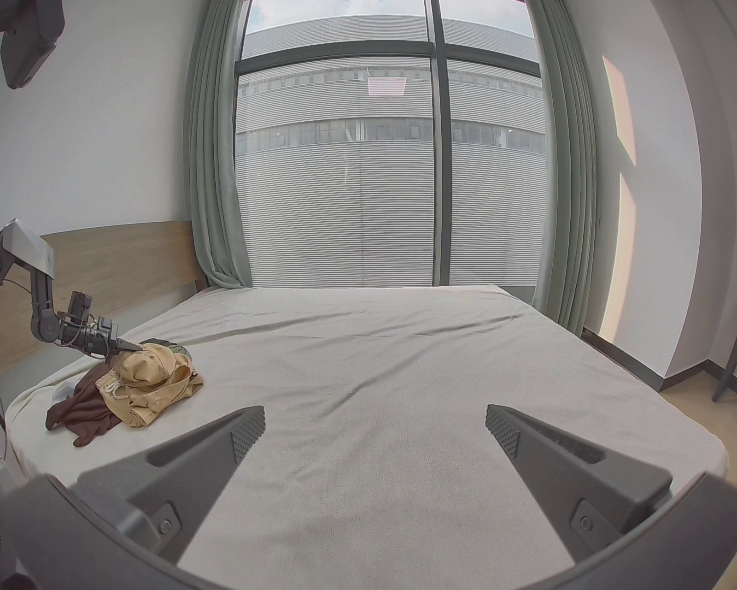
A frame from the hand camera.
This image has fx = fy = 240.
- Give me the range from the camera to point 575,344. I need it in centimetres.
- Approximately 66.9 cm.
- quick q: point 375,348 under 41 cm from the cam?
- No.
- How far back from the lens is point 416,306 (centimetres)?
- Approximately 111.3 cm.
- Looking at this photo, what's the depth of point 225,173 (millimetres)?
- Approximately 1263 mm.
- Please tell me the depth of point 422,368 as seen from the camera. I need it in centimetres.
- Approximately 62.9 cm.
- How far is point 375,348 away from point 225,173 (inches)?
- Approximately 55.2 in.
